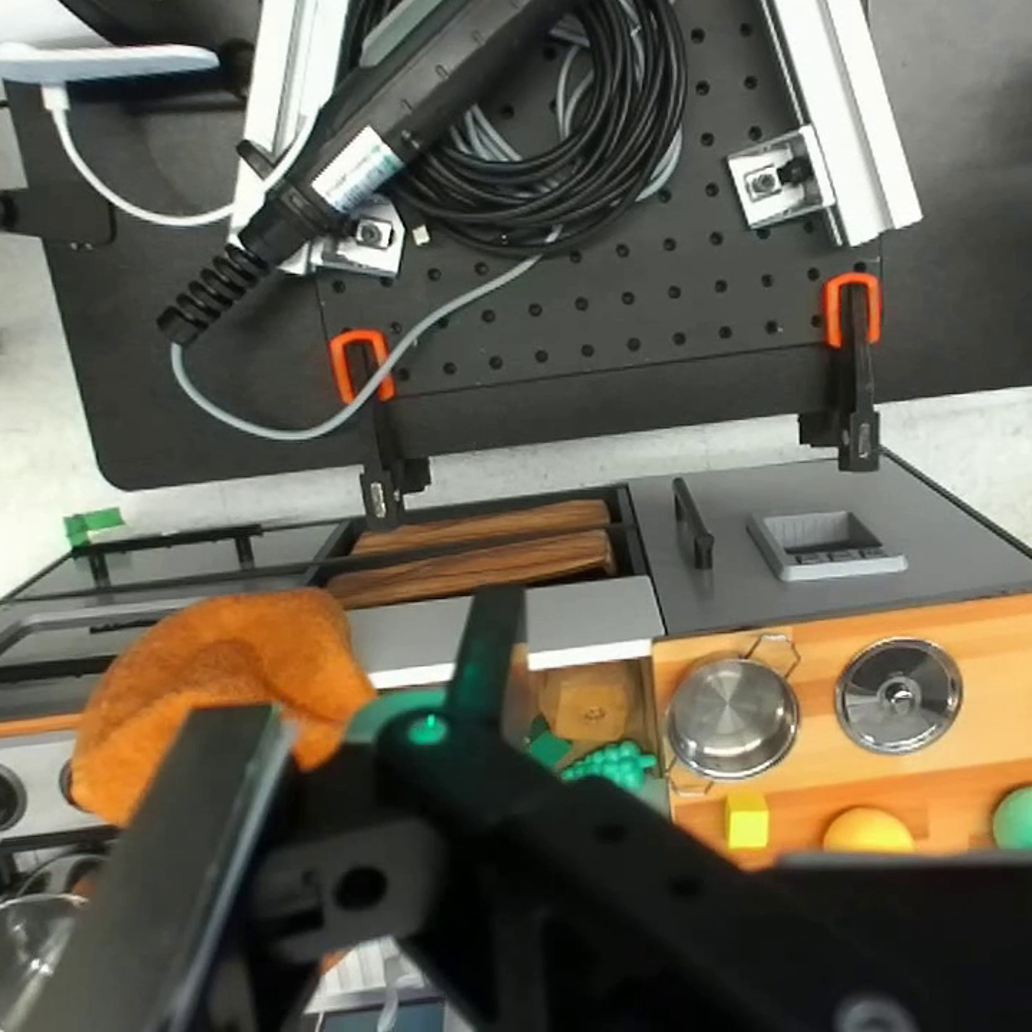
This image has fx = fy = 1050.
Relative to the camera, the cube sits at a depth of 80.3 centimeters.
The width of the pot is 9.9 centimeters.
